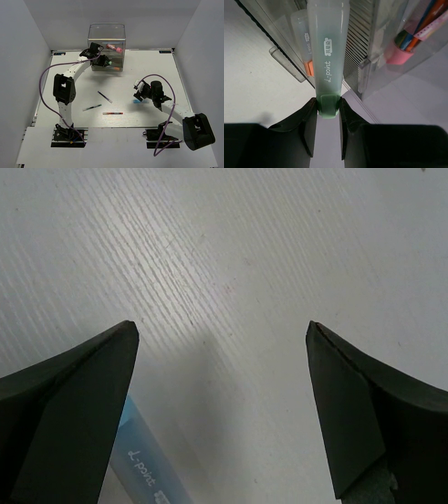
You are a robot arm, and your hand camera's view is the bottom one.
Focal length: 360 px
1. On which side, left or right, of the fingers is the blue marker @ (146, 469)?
Left for the blue marker @ (146, 469).
